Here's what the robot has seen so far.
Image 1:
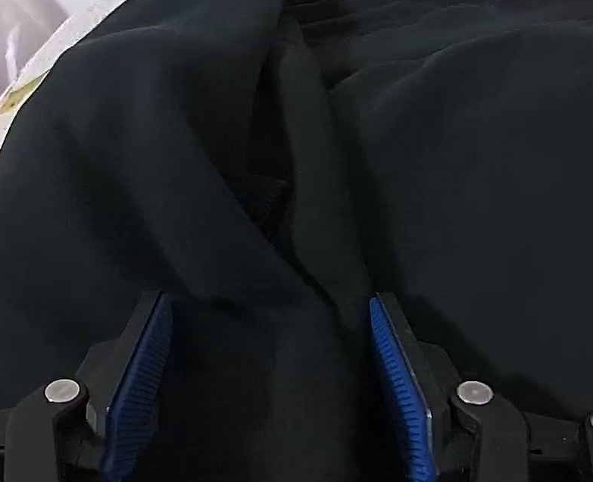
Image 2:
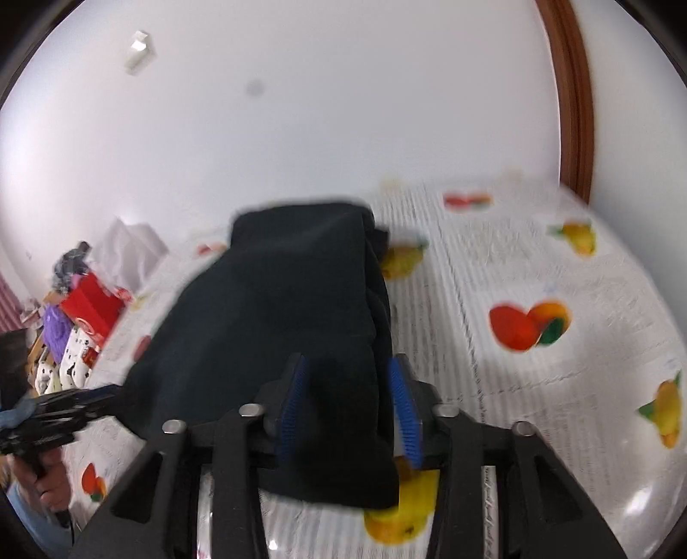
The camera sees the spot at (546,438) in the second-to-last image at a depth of 0.072 m.
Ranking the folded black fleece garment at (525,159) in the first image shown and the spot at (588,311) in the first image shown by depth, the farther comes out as the folded black fleece garment at (525,159) in the first image shown.
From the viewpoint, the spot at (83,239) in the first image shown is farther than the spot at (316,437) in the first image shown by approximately 0.024 m.
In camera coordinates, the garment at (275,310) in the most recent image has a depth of 0.166 m.
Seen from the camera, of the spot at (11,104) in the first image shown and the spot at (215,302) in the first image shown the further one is the spot at (11,104) in the first image shown.
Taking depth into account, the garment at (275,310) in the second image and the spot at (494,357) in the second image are 0.165 m apart.
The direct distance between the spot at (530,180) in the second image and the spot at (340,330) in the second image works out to 0.458 m.
